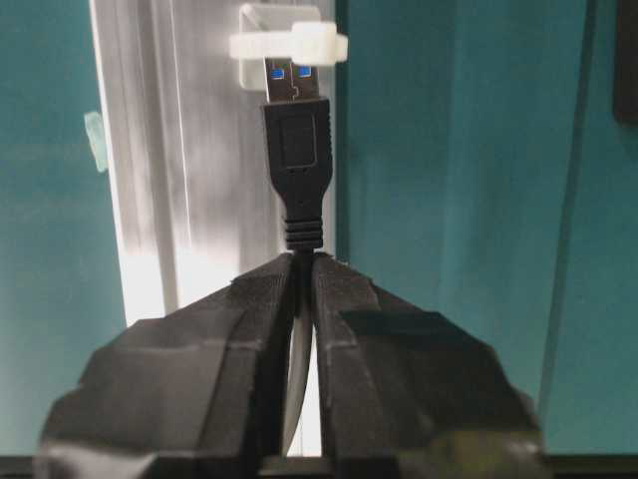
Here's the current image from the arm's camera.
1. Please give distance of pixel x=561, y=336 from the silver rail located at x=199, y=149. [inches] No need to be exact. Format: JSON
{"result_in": 6}
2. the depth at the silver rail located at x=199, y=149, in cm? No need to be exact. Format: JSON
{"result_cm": 17}
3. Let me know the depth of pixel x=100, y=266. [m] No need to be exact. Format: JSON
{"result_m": 0.20}
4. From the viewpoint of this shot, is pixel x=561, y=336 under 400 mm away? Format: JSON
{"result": true}
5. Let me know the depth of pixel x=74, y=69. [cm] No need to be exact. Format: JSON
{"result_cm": 18}
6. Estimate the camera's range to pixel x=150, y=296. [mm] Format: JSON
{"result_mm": 184}
